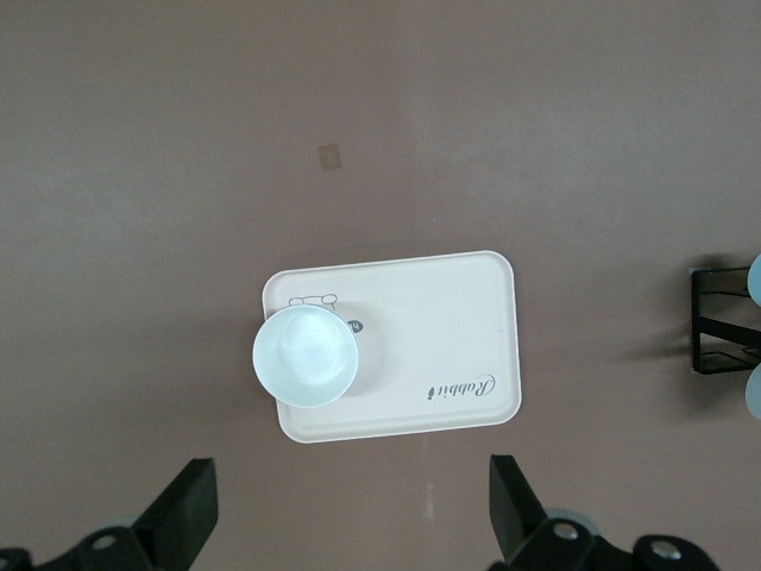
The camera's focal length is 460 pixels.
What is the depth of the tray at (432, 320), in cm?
58.6
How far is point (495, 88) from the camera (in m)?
0.537
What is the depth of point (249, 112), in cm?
54.0
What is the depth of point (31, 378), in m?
0.580
